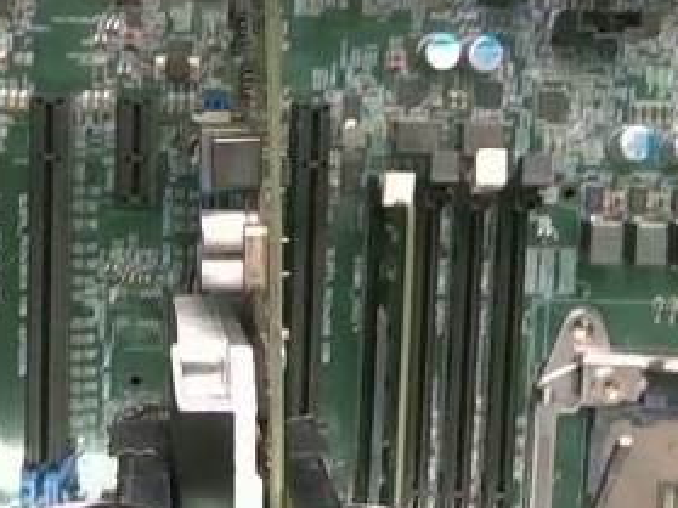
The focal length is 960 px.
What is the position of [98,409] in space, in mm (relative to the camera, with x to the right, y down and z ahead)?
(-59, 38, 233)

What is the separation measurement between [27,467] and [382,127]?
12.0cm

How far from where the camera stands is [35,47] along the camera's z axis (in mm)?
218

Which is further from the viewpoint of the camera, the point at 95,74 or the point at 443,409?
the point at 443,409

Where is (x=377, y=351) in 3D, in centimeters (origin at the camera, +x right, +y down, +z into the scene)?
(0.8, 2.2, 23.0)

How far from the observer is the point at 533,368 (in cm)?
24.7

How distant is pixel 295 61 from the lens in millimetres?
228

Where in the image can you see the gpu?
[227,407]

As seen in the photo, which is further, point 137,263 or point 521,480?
point 521,480

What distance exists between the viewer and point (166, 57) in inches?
8.75

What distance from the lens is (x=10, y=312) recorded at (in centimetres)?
22.6

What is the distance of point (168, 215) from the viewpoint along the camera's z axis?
0.229 m

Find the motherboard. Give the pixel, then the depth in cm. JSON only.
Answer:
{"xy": [88, 54], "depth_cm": 22.0}

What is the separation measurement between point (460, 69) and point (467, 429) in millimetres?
87

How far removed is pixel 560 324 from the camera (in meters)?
0.246

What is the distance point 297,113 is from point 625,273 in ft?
0.289

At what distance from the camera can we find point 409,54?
23.2 cm

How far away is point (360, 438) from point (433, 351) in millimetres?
28

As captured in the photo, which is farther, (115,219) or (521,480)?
(521,480)
